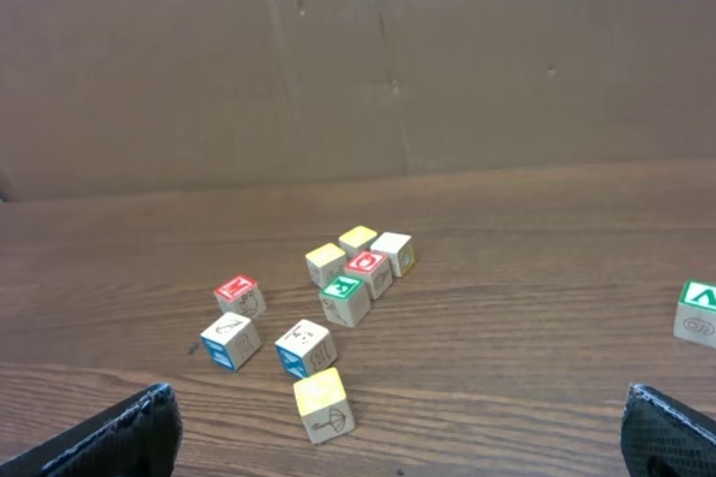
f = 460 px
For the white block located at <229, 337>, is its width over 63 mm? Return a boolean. false
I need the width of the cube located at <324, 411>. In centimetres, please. roughly 3 cm
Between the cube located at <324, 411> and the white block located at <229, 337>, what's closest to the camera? the cube
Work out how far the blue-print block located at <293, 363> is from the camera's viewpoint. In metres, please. roughly 0.34 m
